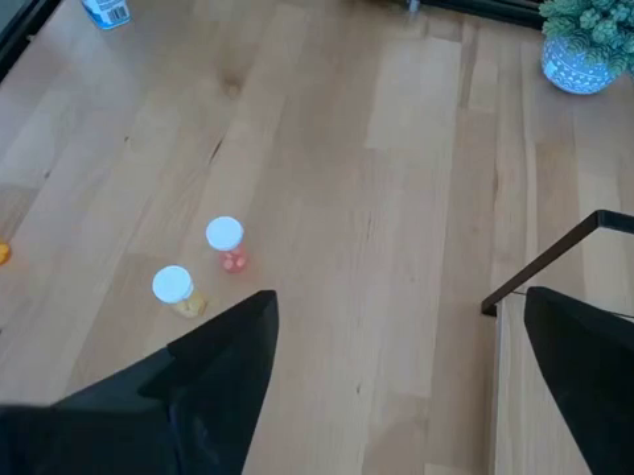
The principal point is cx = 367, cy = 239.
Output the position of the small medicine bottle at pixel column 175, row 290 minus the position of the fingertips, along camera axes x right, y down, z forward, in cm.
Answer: -14.6, 2.0, 19.3
